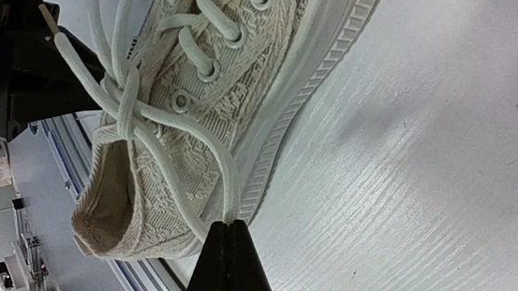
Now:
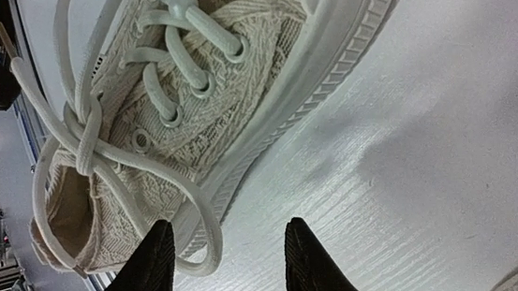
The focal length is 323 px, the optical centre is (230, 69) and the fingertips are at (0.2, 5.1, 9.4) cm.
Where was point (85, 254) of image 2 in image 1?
[129, 235]
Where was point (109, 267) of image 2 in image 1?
[154, 248]
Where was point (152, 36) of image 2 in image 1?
[183, 5]
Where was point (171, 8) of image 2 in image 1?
out of view
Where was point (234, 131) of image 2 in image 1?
[270, 75]
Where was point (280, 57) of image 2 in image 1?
out of view
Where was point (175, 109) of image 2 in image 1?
[212, 63]
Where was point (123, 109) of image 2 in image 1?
[161, 74]
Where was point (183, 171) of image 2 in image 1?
[224, 125]
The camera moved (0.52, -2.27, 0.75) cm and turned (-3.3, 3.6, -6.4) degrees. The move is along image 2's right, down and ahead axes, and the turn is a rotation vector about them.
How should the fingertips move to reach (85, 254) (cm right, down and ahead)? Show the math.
In image 1: (129, 235)
Lens distortion: too large to triangulate
Estimated depth: about 12.0 cm
Right of the camera: about -6.6 cm
Down from the camera: about 8.4 cm
Offset = (right, down, depth) - fingertips = (-6.6, 8.4, 12.0) - (0.2, 5.1, 9.4) = (-6.8, 3.3, 2.6) cm
If I closed now, would that point be between the fingertips? no
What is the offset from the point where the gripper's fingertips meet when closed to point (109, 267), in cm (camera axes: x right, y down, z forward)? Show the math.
In image 1: (154, 248)
Lens distortion: too large to triangulate
Estimated depth: about 12.5 cm
Right of the camera: about -5.7 cm
Down from the camera: about 9.3 cm
Offset = (right, down, depth) - fingertips = (-5.7, 9.3, 12.5) - (0.2, 5.1, 9.4) = (-5.9, 4.2, 3.1) cm
If I closed now, would that point be between the fingertips? no
